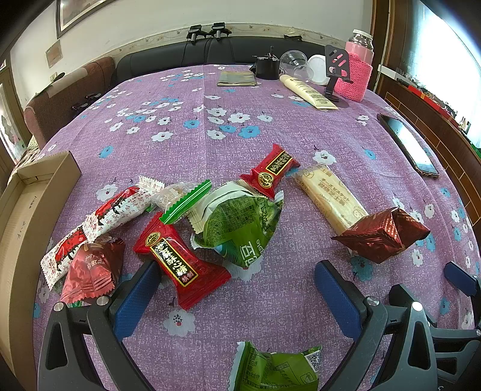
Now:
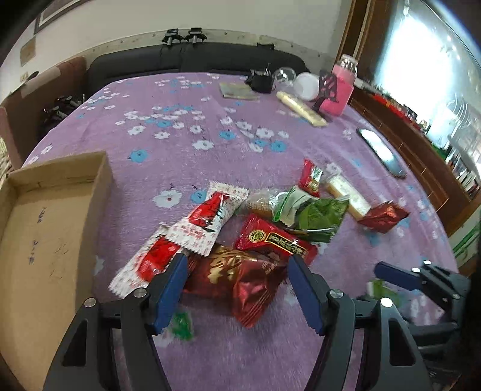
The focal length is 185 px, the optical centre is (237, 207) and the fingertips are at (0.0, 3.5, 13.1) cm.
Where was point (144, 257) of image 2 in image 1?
[63, 243]
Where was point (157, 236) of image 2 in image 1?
[80, 226]
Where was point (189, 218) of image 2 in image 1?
[96, 211]
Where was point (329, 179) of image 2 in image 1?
[305, 171]
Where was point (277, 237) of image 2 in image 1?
[163, 245]
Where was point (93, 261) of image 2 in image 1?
[48, 242]
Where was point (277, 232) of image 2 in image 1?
[169, 238]
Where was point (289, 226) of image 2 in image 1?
[197, 232]
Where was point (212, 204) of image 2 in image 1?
[116, 198]
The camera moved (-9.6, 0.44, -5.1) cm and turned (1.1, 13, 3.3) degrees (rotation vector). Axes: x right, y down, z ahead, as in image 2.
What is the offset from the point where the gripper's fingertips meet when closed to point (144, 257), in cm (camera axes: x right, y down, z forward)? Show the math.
Match in image 1: (63, 243)
Lens distortion: too large to triangulate
Depth ~ 11.5 cm
Right of the camera ~ -6.5 cm
Down from the camera ~ 3.5 cm
From the fingertips = (right, down, depth) - fingertips = (-6.5, 3.5, 11.5) - (0.0, 3.5, 13.1) = (-6.5, 0.0, -1.6) cm
Between the fingers? no
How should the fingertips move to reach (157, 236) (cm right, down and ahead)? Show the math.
Match in image 1: (80, 226)
Lens distortion: too large to triangulate
Depth ~ 13.3 cm
Right of the camera ~ -6.2 cm
Down from the camera ~ 2.2 cm
From the fingertips = (right, down, depth) - fingertips = (-6.2, 2.2, 13.3) - (0.0, 3.5, 13.1) = (-6.2, -1.3, 0.2) cm
Between the fingers? no
